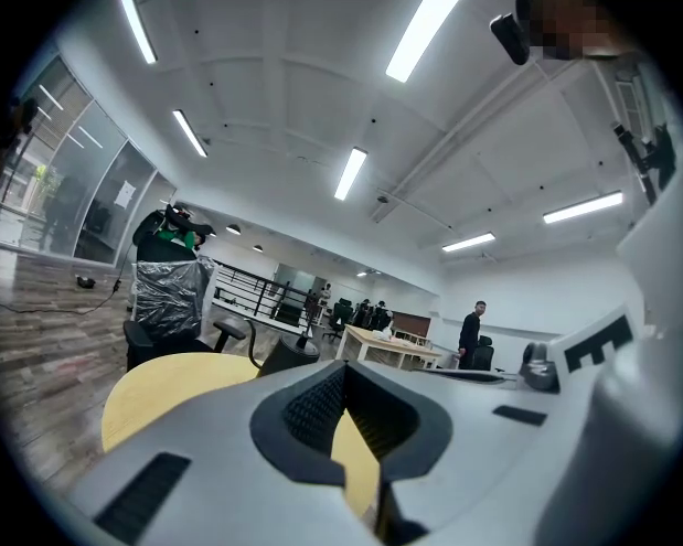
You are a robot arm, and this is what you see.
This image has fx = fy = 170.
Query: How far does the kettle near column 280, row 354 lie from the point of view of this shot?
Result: About 35 centimetres.
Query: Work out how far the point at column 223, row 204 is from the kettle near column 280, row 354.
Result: Around 486 centimetres.
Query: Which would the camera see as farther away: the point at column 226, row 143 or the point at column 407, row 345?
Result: The point at column 226, row 143 is further.
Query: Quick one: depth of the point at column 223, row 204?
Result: About 367 centimetres from the camera.
